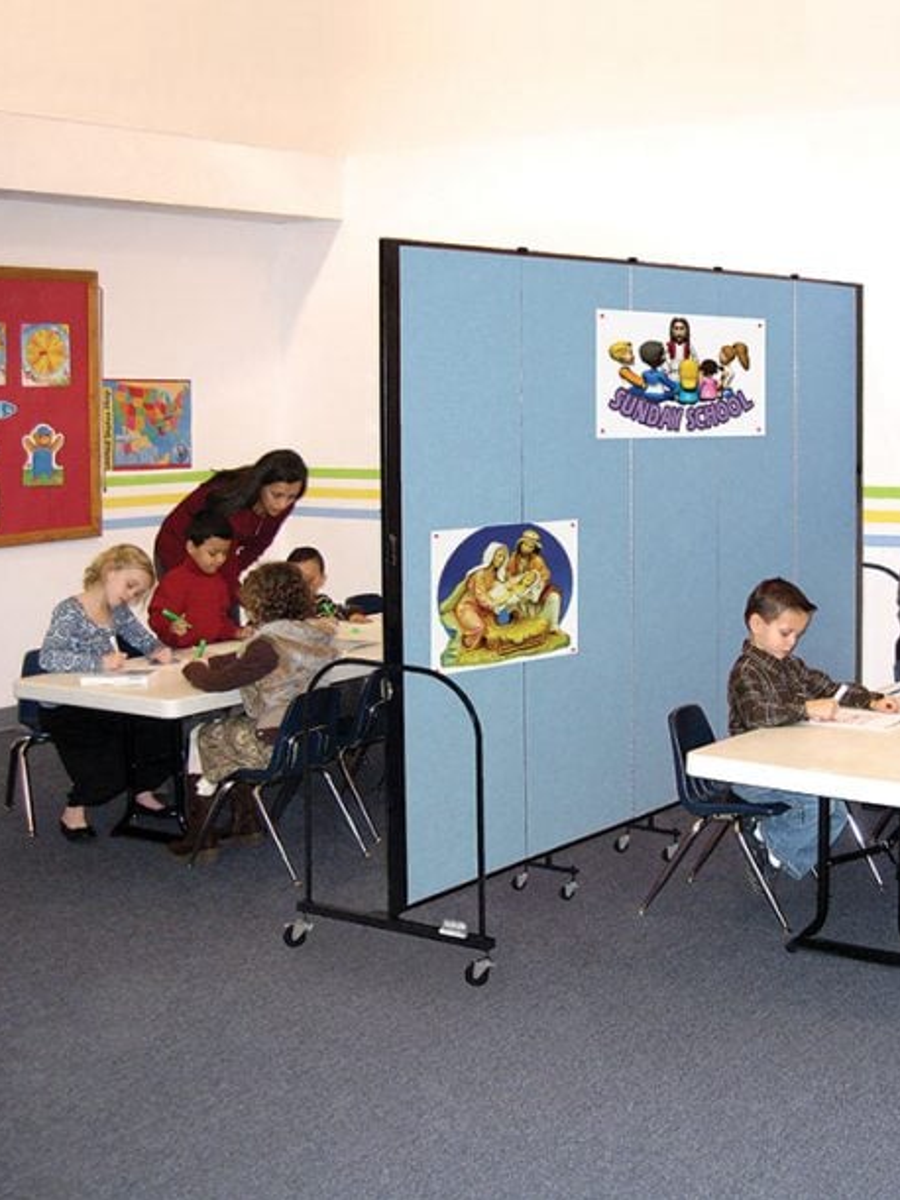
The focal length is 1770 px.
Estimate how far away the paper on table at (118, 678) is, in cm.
652.7
